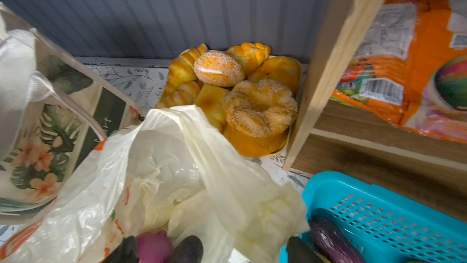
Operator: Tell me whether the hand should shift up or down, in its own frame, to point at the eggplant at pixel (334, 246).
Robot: down
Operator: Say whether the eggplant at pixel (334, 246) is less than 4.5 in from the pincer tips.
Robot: no
